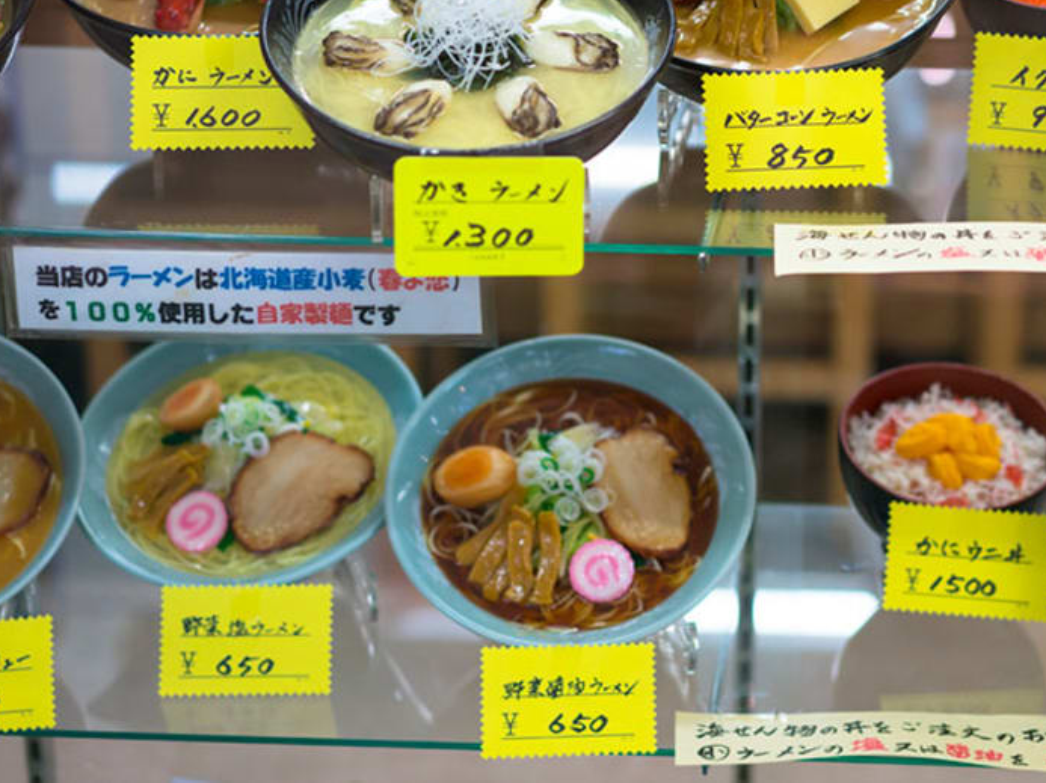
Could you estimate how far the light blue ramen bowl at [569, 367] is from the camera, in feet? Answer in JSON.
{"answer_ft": 4.8}
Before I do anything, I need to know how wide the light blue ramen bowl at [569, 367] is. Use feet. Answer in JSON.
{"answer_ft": 0.7}
